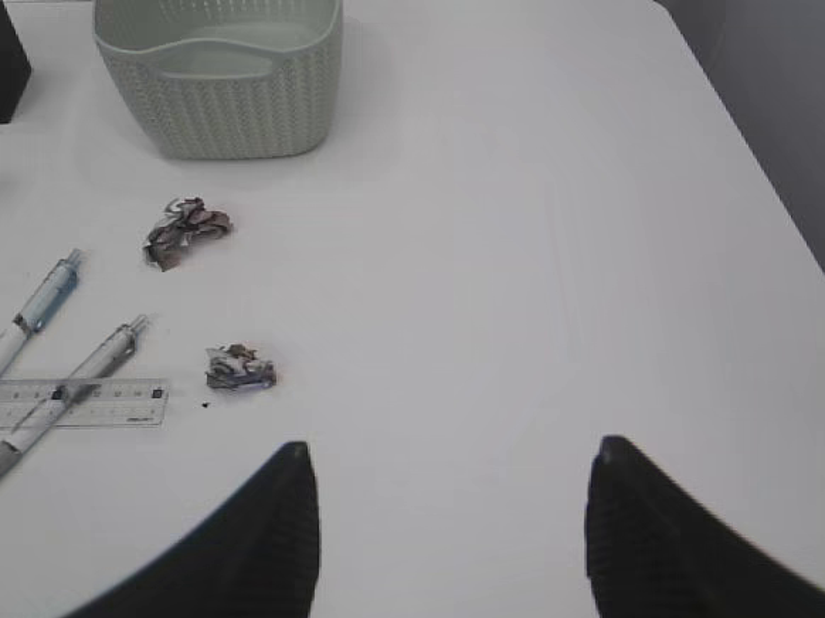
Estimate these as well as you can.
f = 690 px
In the camera on the hand, the basket located at [224, 78] is how much up or down from the gripper center line? (Unit: cm) Answer: In the gripper frame, the vertical correction needed to align with the basket located at [224, 78] is 2.7cm up.
Is 14cm more than the distance from the fingertips to the ruler located at [118, 403]? Answer yes or no. Answer: no
Which direction and how far sideways to align the fingertips with the basket located at [224, 78]? (Unit: cm) Answer: The lateral move that lines the hand up with the basket located at [224, 78] is 13.1cm left.
After going 21cm forward, am I still short of the basket located at [224, 78]? Answer yes or no. Answer: yes
